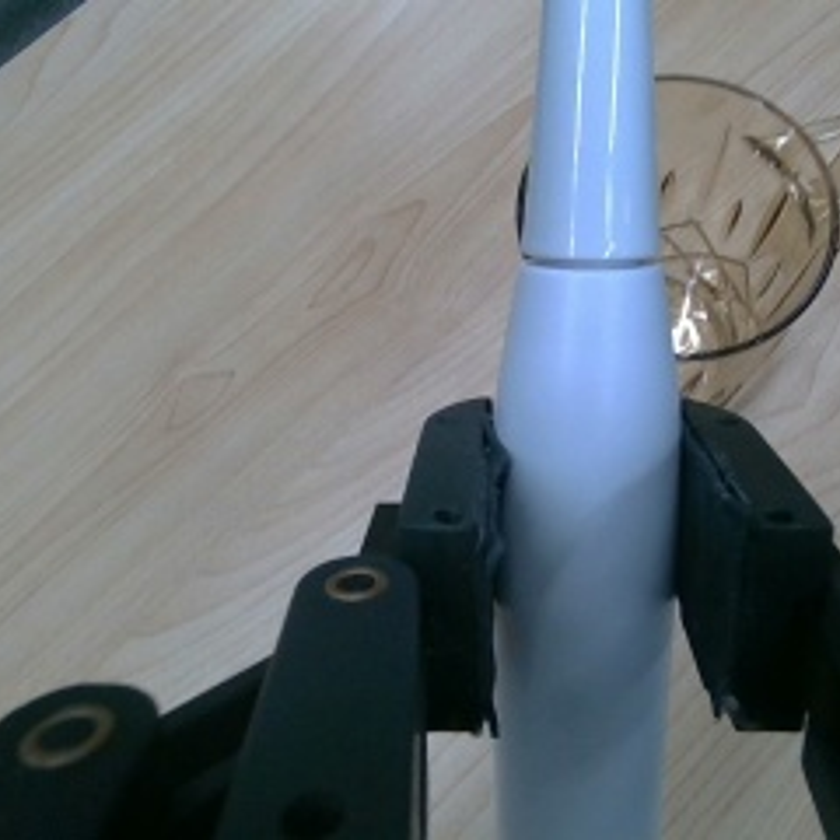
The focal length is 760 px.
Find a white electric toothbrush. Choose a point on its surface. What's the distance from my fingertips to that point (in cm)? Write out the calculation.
Where the fingertips would meet: at (569, 470), depth ≈ 11.4 cm
White electric toothbrush: at (589, 390), depth ≈ 8.8 cm
Forward = object depth − fingertip depth = 8.8 − 11.4 = -2.6 cm
Right of the fingertips ≈ 0.0 cm
Down from the fingertips ≈ -1.1 cm
Distance = √(forward² + right² + down²) = √((-2.6)² + 0.0² + (-1.1)²) = 2.8 cm
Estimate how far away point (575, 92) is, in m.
0.09
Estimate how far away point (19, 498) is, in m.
0.28
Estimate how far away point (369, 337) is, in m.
0.29
